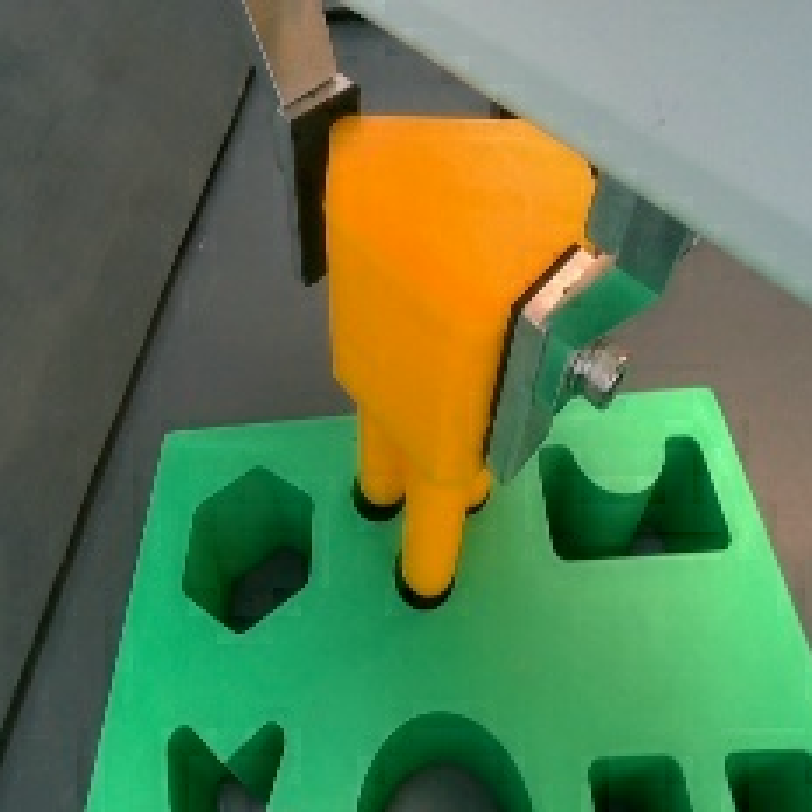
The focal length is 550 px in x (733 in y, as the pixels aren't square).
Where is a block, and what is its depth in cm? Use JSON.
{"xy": [621, 635], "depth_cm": 17.9}
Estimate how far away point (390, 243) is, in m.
0.12
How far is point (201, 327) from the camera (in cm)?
34.0
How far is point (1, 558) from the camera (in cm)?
24.8
